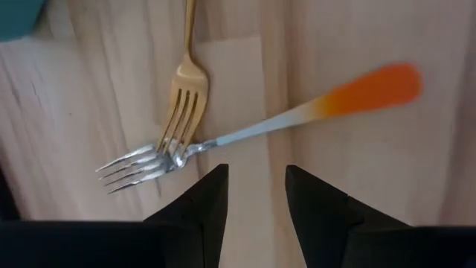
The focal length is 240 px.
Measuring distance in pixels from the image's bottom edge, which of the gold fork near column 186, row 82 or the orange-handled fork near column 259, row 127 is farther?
The gold fork.
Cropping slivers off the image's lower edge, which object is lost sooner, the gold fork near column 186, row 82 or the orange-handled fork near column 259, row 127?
The orange-handled fork.
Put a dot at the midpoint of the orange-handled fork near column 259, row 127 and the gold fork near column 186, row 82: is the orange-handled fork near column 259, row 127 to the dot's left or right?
Right.
